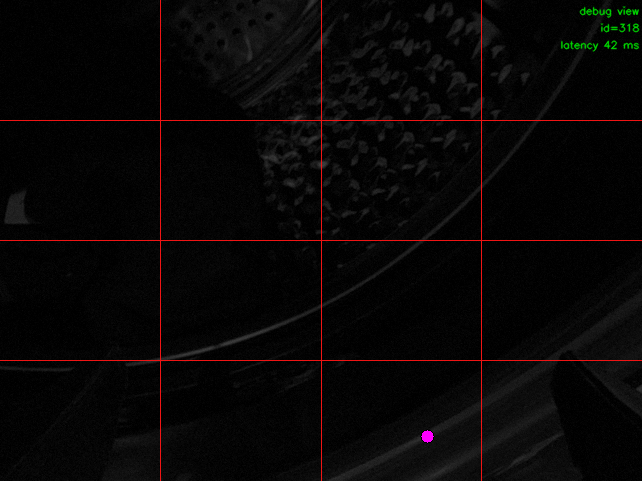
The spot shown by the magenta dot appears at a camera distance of 8.0 in.
